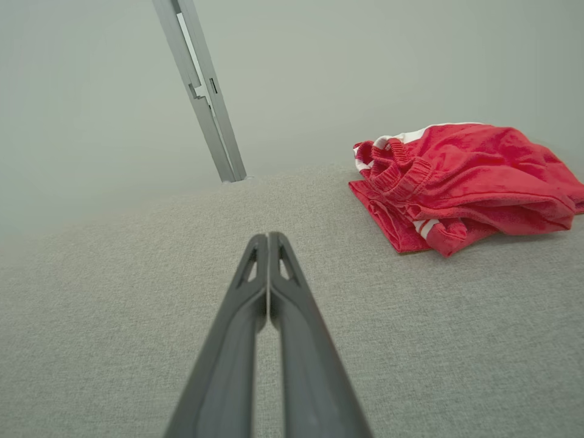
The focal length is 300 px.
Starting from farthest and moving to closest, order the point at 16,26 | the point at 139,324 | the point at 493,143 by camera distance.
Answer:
the point at 16,26
the point at 493,143
the point at 139,324

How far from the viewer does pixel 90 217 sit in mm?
514

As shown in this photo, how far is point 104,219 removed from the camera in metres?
0.491

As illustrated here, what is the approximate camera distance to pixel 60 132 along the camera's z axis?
72.5 cm

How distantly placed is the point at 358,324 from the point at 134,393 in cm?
18.9

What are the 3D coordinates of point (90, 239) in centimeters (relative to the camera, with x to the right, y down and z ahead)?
(-31.5, 3.2, 43.3)

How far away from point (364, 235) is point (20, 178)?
1.006m

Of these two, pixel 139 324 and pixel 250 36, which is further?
pixel 250 36

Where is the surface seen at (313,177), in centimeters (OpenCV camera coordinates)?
(3.2, -6.2, 45.9)

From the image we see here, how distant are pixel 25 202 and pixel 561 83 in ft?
4.854

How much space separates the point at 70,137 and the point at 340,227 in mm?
792

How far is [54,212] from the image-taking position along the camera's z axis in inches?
33.86

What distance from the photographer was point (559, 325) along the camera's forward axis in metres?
0.218

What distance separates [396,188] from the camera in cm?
27.7

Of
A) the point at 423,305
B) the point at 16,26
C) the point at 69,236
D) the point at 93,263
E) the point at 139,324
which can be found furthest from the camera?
the point at 16,26

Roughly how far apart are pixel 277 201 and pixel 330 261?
0.144m

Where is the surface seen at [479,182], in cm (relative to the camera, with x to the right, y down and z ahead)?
(15.4, -3.0, 26.4)

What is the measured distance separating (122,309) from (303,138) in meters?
0.602

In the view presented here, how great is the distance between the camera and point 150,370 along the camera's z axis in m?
0.238

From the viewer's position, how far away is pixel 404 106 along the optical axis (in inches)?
29.17

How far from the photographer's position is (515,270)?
0.259 m

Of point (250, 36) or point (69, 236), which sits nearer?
point (69, 236)

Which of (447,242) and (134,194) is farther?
(134,194)
